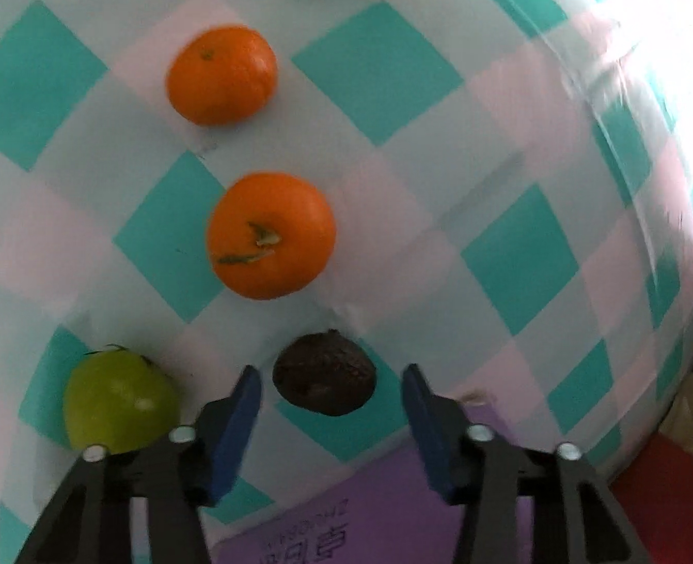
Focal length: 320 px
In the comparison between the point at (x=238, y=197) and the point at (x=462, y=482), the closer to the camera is the point at (x=462, y=482).
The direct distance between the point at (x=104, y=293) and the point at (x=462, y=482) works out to 0.161 m.
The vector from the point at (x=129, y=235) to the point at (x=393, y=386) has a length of 0.140 m.
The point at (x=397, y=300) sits 0.134 m from the camera.
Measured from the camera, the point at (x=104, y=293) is 0.119 m away.
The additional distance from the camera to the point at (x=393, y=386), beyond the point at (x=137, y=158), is 0.039 m.
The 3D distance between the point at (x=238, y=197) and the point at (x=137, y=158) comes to 0.060 m.
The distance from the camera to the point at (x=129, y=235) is 0.115 m.
